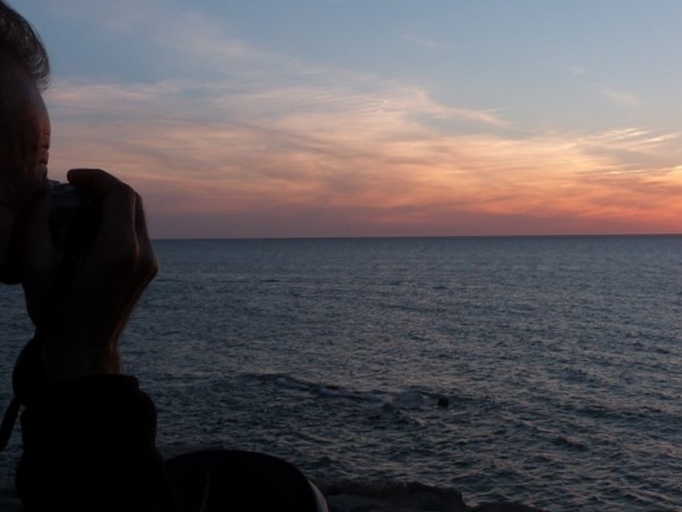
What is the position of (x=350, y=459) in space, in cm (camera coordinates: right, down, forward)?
(19, 396, 1604)

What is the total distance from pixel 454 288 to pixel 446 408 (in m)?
45.2

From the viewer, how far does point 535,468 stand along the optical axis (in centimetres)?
1552

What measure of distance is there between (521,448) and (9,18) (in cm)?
1685

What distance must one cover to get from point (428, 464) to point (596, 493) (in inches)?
124

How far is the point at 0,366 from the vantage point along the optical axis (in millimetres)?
26917

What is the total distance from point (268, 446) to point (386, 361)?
40.8 feet

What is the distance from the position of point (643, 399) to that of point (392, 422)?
25.2 feet

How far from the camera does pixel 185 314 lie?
44.1 meters

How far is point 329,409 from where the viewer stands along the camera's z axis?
20.6 metres

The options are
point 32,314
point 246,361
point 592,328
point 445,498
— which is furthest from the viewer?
point 592,328

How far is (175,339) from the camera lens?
33588 millimetres

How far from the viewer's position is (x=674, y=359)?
28847 millimetres

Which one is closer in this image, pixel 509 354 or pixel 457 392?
pixel 457 392

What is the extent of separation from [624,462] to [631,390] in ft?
25.5

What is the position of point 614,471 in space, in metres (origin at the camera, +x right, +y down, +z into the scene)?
(5.22, 4.09, 15.44)

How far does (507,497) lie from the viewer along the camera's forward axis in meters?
13.7

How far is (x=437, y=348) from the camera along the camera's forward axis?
3163 centimetres

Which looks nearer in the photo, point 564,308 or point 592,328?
point 592,328

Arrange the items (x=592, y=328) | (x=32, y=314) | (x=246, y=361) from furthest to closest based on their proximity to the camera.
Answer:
(x=592, y=328)
(x=246, y=361)
(x=32, y=314)

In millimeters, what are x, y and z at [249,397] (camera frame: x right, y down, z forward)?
(-2414, 3754, 21871)

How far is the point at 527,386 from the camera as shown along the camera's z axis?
23.9 meters

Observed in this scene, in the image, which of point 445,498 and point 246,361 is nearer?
point 445,498
